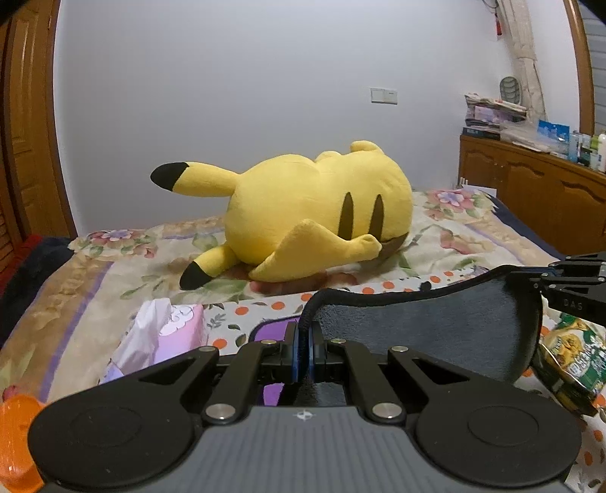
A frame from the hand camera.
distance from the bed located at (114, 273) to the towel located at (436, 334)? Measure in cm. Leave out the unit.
65.3
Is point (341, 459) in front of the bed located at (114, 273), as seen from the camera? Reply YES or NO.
YES
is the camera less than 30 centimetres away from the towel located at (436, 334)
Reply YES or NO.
YES
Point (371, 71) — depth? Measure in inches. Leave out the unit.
52.9
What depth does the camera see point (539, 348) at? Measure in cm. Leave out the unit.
26.3
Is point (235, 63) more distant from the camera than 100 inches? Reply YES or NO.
NO
